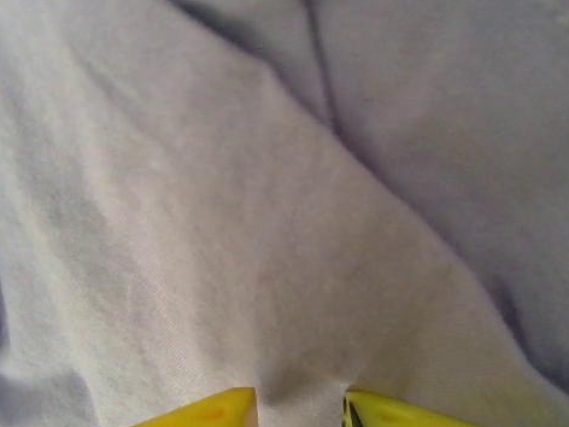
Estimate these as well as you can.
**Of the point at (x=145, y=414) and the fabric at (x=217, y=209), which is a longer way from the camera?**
point at (x=145, y=414)

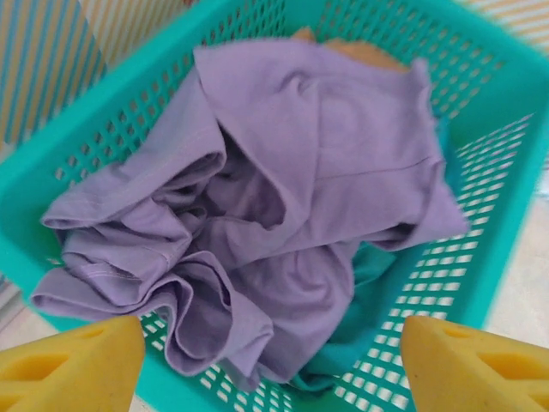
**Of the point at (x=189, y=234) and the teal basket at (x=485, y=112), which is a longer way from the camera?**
teal basket at (x=485, y=112)

